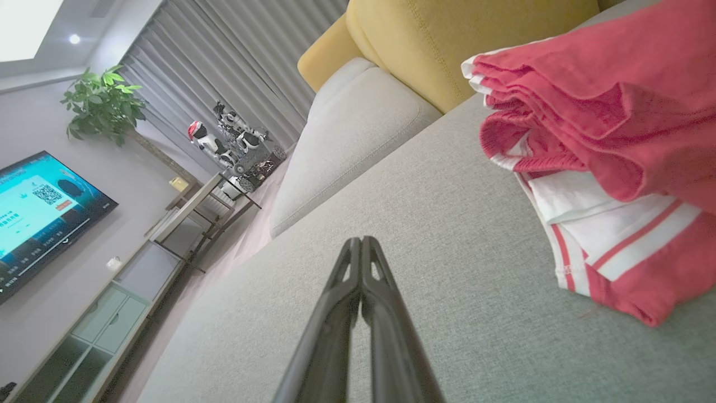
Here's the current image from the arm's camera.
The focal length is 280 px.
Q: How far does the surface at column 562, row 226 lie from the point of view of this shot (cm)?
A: 17.6
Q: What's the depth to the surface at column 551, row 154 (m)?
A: 0.181
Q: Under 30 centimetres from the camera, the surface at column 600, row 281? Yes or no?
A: yes
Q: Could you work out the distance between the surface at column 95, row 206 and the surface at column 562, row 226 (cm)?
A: 332.2
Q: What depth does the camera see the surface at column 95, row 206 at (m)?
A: 2.379
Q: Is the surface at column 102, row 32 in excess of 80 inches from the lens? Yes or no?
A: yes
